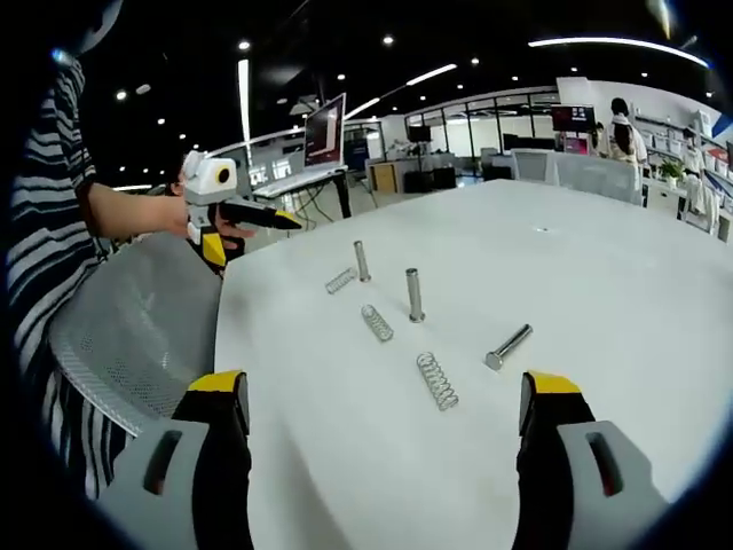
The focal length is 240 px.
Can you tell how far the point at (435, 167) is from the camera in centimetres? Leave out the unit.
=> 471.3
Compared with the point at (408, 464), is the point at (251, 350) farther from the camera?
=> Yes.
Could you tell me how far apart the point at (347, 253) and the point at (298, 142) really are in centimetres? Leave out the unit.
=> 534.5
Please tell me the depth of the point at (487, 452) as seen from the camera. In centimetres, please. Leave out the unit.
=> 10.9
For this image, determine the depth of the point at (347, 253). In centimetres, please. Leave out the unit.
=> 45.7
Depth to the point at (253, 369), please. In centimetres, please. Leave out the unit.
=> 21.5
